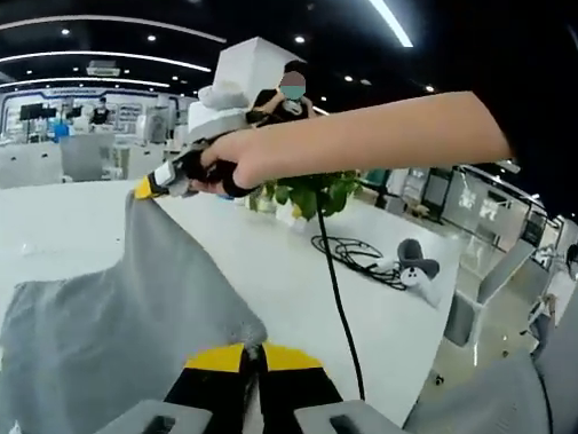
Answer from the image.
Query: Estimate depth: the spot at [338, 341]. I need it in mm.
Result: 337 mm.
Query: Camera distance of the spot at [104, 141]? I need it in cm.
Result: 181.3 cm.
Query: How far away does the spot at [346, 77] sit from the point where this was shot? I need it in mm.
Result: 3846 mm.
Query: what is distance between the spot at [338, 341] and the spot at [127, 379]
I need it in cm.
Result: 29.9 cm.
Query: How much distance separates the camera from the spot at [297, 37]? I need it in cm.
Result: 295.0 cm.
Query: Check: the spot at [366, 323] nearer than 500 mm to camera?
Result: Yes.
